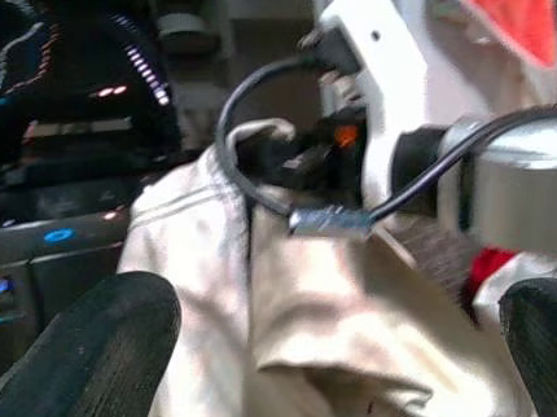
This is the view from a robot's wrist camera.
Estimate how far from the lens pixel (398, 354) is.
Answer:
It's about 25.9 cm away.
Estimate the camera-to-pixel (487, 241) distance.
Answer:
Roughly 23.2 cm.
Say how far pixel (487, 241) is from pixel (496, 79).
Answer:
It's about 70.4 cm.
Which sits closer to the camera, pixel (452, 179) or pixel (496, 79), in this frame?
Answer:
Pixel (452, 179) sits closer.
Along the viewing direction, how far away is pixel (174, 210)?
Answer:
I'd say 31.9 cm.
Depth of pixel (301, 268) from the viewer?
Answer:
Around 26.5 cm.
